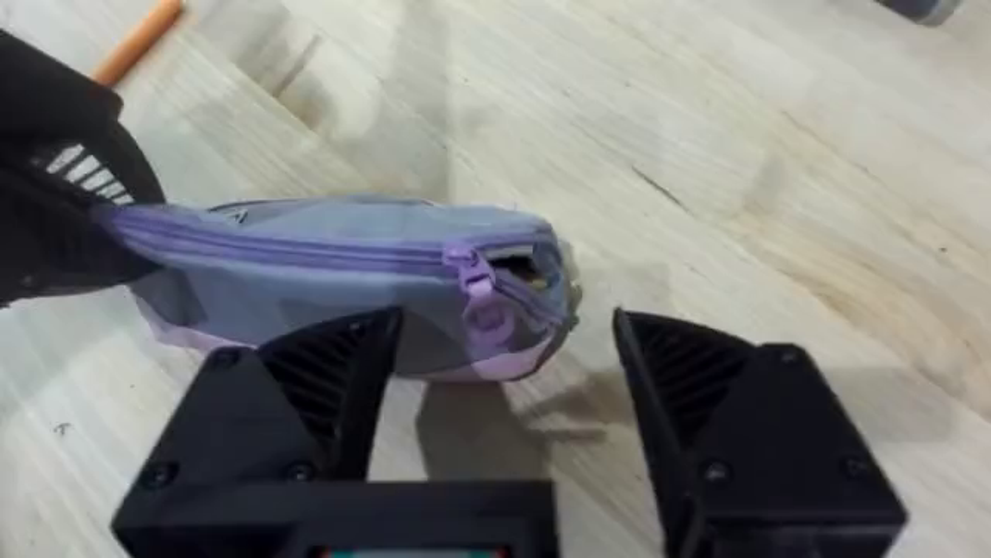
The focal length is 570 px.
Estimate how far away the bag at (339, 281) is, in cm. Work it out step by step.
Actual size ≈ 16.6 cm
Endpoints: (163, 265), (570, 303)
Size in the image = sqrt((570 - 163)^2 + (303 - 265)^2) = 409 px
Depth = focal length * actual size / size in the image = 570 * 16.6 / 409 = 23.1 cm
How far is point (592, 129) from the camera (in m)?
0.29
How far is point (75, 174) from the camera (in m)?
0.24
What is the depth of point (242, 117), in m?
0.34
